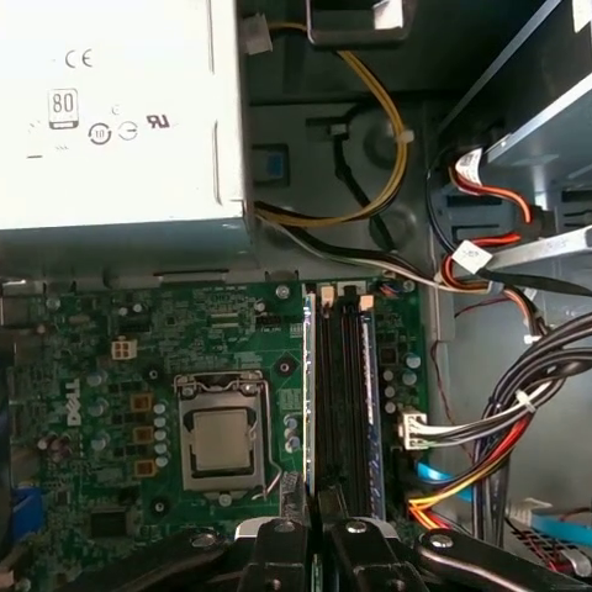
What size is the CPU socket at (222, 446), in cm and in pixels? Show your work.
True size: about 6.8 cm
Opposite edges: (220, 372), (224, 493)
Size in pixels = sqrt((224 - 220)^2 + (493 - 372)^2) = 121 px
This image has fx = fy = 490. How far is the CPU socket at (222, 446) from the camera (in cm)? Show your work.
Depth = focal length * true size / size in pixels = 490 * 6.8 / 121 = 27.5 cm
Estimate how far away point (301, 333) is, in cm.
28.3
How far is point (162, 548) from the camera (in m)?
0.098
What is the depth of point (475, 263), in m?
0.218
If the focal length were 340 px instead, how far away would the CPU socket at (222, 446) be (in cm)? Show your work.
Depth = focal length * true size / size in pixels = 340 * 6.8 / 121 = 19.1 cm
